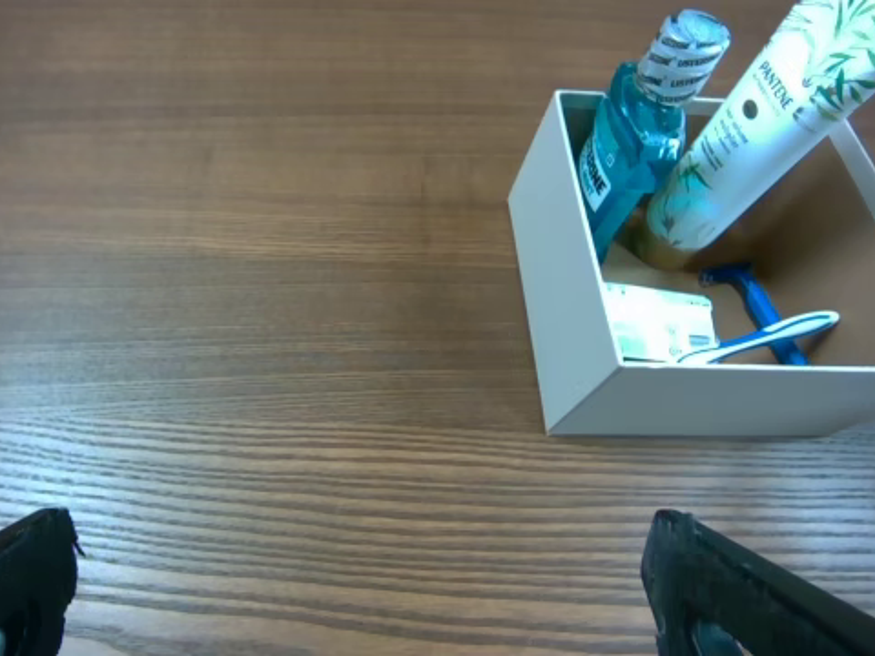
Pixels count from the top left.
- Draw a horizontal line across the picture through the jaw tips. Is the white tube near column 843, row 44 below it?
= no
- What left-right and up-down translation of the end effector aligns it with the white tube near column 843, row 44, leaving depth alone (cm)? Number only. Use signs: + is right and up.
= (+22.6, +7.1)
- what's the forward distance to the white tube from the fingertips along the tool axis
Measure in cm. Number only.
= 23.6
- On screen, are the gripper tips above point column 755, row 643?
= yes
